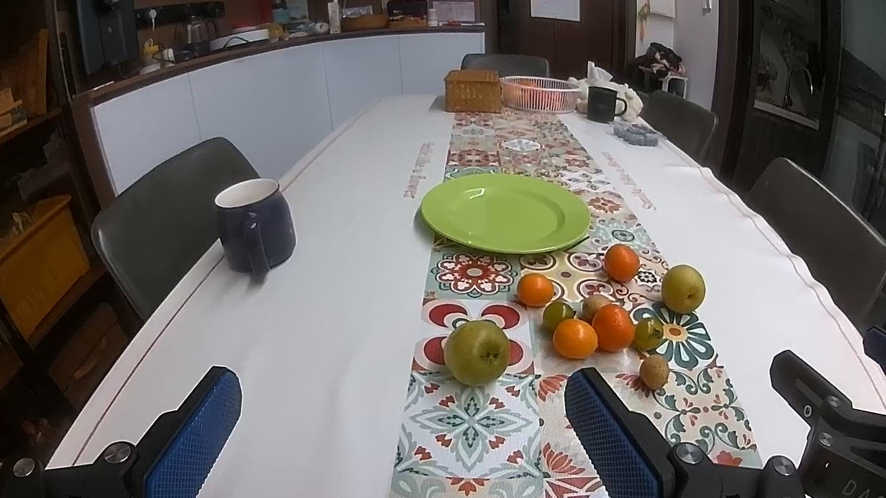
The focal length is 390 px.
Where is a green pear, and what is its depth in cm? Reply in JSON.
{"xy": [476, 352], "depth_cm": 26.5}
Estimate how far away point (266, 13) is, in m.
1.993
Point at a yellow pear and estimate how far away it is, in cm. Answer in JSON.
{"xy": [683, 288], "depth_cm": 30.3}
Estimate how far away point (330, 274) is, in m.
0.422
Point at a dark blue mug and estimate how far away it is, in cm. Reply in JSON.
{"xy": [254, 234], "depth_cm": 38.1}
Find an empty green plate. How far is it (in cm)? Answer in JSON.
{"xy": [505, 213], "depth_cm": 50.2}
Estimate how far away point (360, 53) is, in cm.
194.4
